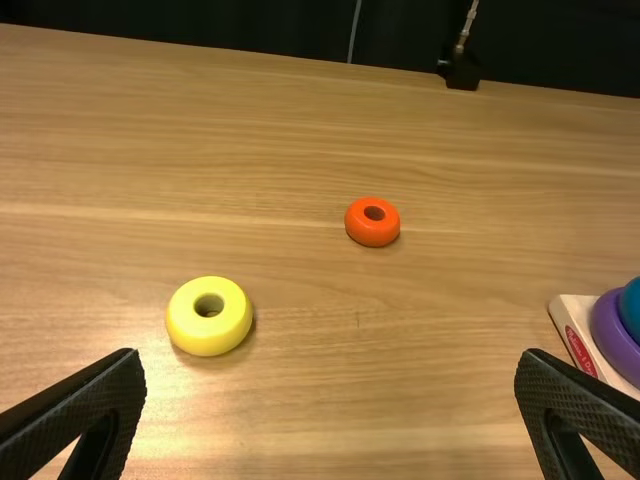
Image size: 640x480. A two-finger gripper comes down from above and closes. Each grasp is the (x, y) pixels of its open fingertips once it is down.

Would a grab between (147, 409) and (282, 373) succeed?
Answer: No

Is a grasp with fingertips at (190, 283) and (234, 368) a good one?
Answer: Yes

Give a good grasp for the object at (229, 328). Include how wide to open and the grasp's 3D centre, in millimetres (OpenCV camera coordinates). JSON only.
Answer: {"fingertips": [[147, 333], [268, 314]], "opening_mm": 69, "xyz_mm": [-67, 51, 231]}

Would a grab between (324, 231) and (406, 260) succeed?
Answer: No

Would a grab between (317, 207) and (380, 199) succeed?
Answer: No

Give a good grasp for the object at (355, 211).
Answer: [[330, 217], [410, 240]]

